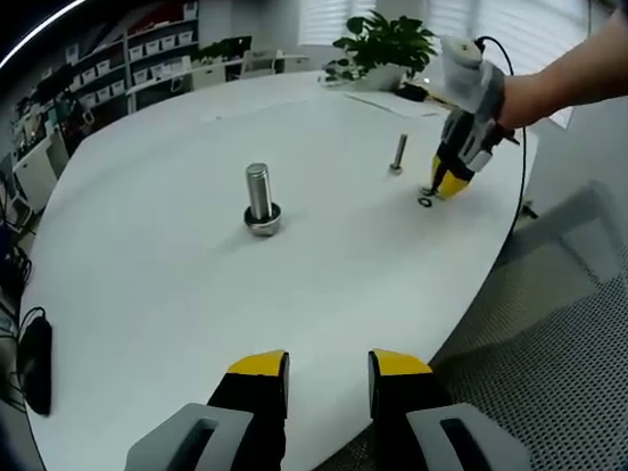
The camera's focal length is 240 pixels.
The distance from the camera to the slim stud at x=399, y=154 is 12.1 inches.
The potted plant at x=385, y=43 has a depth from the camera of 26.7 inches.
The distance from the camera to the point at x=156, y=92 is 122.6 inches.
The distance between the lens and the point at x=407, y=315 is 6.9 inches.
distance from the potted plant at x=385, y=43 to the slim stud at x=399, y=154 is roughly 29.3 inches
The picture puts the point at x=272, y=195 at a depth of 11.0 inches.
